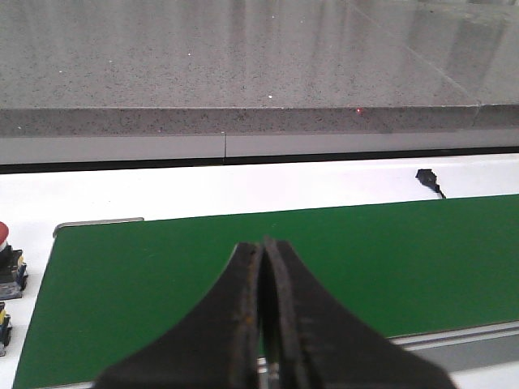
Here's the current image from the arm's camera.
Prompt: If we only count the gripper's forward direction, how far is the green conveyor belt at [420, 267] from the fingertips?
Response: 21.9 centimeters.

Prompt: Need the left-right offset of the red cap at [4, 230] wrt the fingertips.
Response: 22.4 centimeters to the left.

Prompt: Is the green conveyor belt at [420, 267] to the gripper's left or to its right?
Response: Right.

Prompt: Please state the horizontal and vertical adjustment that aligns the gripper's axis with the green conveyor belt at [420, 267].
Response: 15.1 centimeters to the right, then 13.5 centimeters down.

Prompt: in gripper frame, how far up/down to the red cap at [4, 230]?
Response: 9.8 centimeters down.

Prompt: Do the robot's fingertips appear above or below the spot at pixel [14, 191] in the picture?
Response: Below.

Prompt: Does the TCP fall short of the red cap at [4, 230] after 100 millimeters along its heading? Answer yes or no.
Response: Yes.

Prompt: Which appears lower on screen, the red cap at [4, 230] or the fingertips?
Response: The fingertips.

